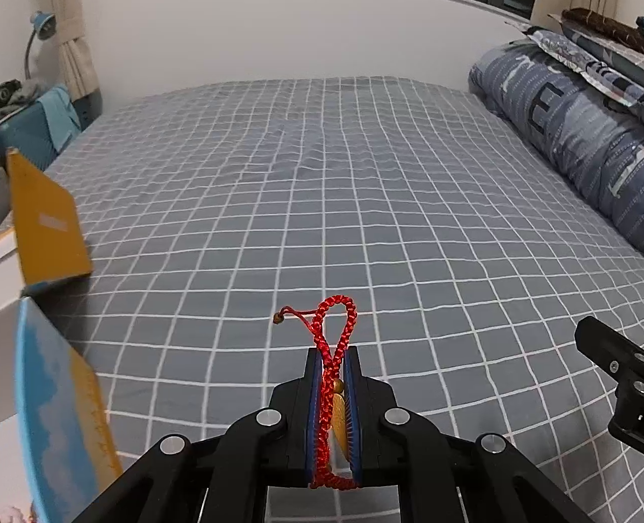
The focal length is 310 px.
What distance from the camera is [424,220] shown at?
0.43m

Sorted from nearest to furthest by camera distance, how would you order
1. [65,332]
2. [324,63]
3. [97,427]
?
[97,427]
[65,332]
[324,63]

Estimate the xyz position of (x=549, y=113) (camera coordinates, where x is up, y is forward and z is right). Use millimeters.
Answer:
(400, 572, 579)

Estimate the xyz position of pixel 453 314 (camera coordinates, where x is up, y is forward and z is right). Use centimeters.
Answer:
(-5.3, 29.3, 13.4)

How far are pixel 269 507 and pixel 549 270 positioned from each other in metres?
0.43

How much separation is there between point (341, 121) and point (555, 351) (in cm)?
69.4

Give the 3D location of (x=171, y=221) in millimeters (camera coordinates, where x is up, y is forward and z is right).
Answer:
(63, 426, -227)

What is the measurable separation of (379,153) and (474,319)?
0.43m

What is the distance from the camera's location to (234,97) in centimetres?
83.0

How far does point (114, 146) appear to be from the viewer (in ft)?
2.28

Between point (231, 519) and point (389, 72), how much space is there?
1.17 m

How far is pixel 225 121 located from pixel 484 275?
0.72 metres

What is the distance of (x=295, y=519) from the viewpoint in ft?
0.52

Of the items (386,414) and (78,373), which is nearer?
(386,414)

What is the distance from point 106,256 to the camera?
0.37 metres

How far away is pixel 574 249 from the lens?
0.38 m

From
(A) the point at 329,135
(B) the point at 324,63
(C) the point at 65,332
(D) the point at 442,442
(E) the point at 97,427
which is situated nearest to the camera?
(D) the point at 442,442

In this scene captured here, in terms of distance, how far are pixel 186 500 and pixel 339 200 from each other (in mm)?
443

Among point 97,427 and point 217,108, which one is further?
point 217,108

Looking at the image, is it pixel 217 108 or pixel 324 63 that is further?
pixel 324 63

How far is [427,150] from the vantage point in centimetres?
63.8

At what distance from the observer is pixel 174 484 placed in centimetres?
4.5

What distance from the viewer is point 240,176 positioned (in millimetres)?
529
